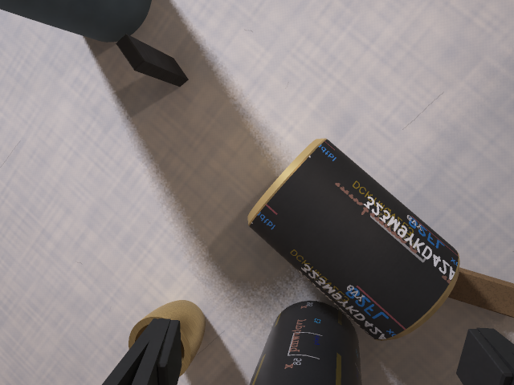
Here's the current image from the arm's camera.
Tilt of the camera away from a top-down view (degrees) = 15 deg
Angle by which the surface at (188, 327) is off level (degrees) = 88 deg
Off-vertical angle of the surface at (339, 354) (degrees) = 0 deg
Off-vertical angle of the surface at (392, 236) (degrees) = 55 deg
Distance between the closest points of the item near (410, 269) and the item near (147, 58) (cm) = 11 cm
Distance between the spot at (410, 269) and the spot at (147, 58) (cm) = 19 cm
